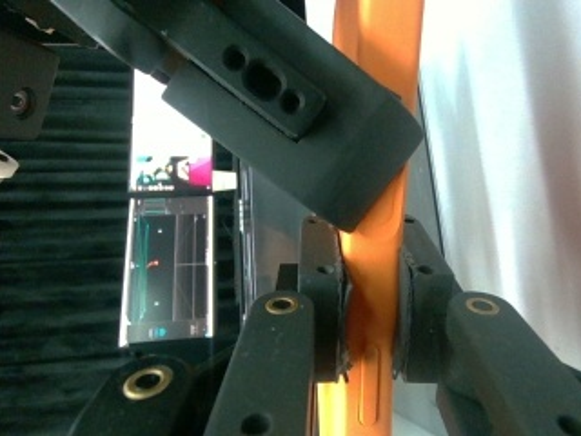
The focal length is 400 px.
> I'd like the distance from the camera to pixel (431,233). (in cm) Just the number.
21.4
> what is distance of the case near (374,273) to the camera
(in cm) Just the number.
8.0
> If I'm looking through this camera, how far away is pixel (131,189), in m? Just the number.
1.721
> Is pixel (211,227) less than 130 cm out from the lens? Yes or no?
No.
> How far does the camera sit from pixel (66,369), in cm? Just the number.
203.1
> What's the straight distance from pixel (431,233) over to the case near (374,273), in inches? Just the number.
5.8
